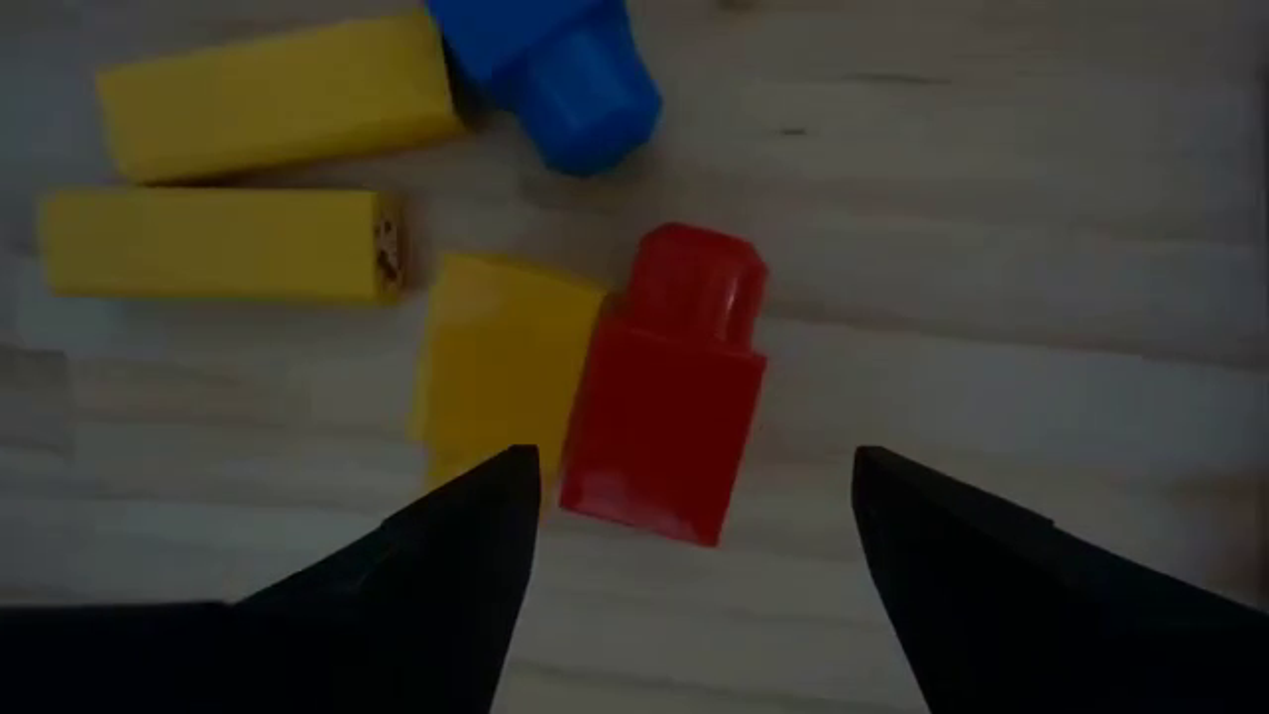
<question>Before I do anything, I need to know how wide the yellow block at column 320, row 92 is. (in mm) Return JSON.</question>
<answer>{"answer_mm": 25}</answer>
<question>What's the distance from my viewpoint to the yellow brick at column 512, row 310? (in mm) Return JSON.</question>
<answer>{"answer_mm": 120}</answer>
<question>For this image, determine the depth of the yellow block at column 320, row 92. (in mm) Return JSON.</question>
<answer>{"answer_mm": 132}</answer>
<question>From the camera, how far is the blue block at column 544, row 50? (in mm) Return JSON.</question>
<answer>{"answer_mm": 115}</answer>
